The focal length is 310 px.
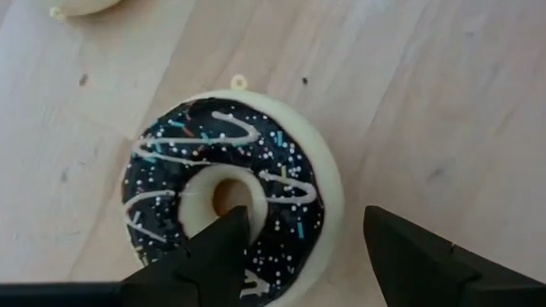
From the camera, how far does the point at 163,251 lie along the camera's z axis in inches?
4.08

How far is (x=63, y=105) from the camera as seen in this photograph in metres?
0.148

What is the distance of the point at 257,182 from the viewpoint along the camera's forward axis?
0.101 metres

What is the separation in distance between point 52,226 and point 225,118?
0.110 m

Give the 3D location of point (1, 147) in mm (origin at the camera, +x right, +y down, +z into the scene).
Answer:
(-135, -3, 152)

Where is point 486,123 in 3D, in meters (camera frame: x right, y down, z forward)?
(0.083, -0.012, 0.117)

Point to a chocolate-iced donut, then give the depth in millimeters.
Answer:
(228, 193), 115 millimeters

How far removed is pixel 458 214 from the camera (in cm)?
11.6

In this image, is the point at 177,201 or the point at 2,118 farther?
the point at 2,118

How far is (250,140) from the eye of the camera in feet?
0.323

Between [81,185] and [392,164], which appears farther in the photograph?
[81,185]

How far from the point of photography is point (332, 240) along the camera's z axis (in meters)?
0.104

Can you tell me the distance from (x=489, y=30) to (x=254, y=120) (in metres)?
0.100

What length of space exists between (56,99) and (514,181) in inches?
8.04

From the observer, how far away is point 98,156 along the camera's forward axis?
0.470 ft

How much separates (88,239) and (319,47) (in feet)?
0.448

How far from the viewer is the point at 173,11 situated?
142 mm

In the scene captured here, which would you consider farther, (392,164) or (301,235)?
(392,164)
